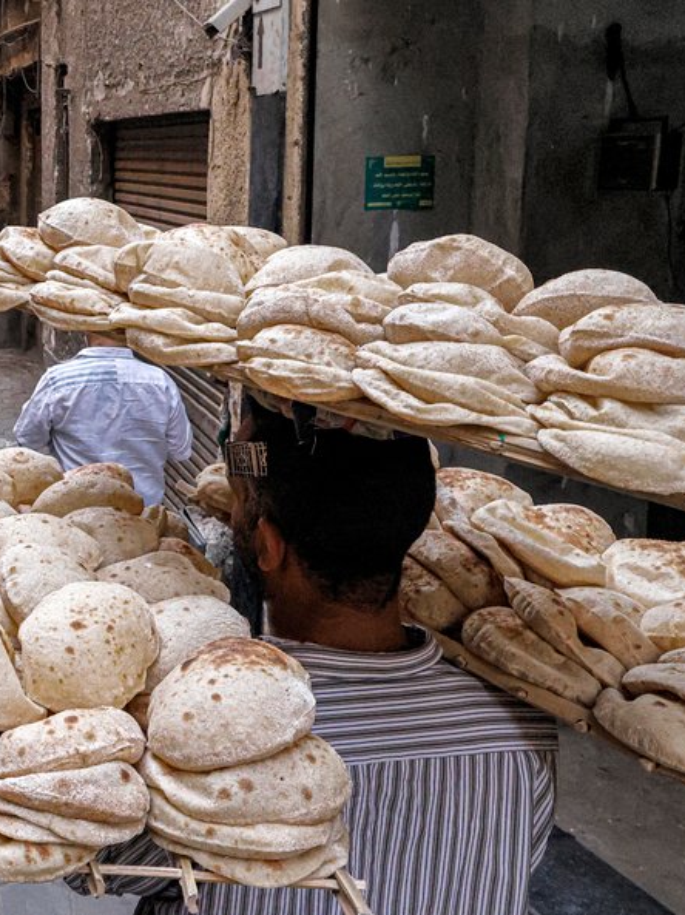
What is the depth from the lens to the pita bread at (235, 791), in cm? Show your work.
Edges: (149, 787), (347, 766)
Real size across the view ≈ 26.0 cm
Size in pixels = √((347 − 149)² + (787 − 766)²) = 199 px
Focal length ≈ 1070 px
Distance from the camera = focal length × real size ÷ size in pixels = 1070 × 26.0 ÷ 199 = 139.8 cm
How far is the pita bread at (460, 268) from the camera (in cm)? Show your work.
Edges: (392, 258), (534, 287)
Real size across the view ≈ 25.5 cm
Size in pixels = √((534 − 392)² + (287 − 258)²) = 145 px
Distance from the camera = focal length × real size ÷ size in pixels = 1070 × 25.5 ÷ 145 = 188.2 cm
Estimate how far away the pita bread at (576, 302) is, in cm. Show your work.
Edges: (514, 314), (638, 279)
Real size across the view ≈ 20.3 cm
Size in pixels = √((638 − 514)² + (314 − 279)²) = 129 px
Distance from the camera = focal length × real size ÷ size in pixels = 1070 × 20.3 ÷ 129 = 168.4 cm
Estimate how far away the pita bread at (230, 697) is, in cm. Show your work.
Edges: (147, 706), (315, 706)
Real size across the view ≈ 22.6 cm
Size in pixels = 315 − 147 = 168 px
Distance from the camera = focal length × real size ÷ size in pixels = 1070 × 22.6 ÷ 168 = 143.9 cm
